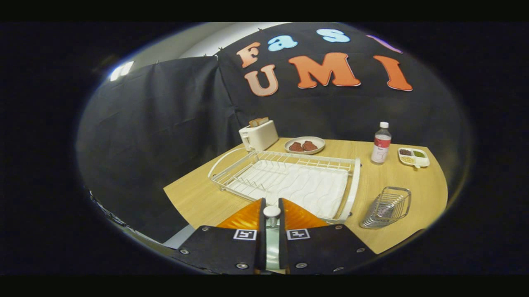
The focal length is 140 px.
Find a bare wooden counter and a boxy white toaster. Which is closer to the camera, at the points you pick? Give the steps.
Bare wooden counter: pixel (198, 197), depth: about 44.1 cm
Boxy white toaster: pixel (258, 135), depth: about 66.2 cm
Compare the depths: 44.1 < 66.2
Closer: bare wooden counter
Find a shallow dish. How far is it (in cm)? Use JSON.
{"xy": [318, 149], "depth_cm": 54.5}
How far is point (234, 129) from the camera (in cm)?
102.9
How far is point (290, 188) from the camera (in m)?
0.394
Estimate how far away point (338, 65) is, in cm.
41.5
